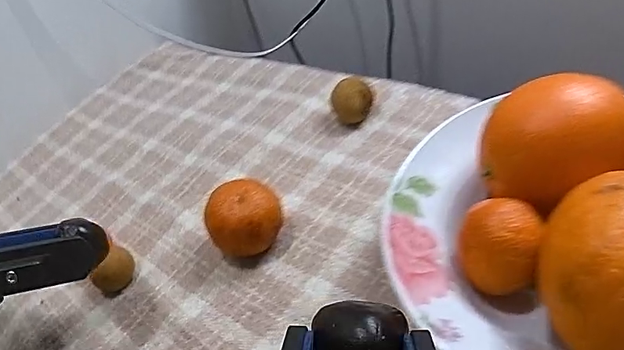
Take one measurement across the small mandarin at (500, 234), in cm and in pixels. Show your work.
True size ≈ 3.7 cm
Endpoints: (491, 296), (506, 198)
Size in pixels = √((506 − 491)² + (296 − 198)²) = 99 px
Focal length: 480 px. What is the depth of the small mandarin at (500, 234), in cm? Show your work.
Depth = focal length × true size / size in pixels = 480 × 3.7 / 99 = 17.9 cm
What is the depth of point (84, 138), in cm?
37.1
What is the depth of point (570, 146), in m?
0.171
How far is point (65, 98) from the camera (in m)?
0.411
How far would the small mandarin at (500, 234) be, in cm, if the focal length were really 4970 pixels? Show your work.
Depth = focal length × true size / size in pixels = 4970 × 3.7 / 99 = 185.7 cm
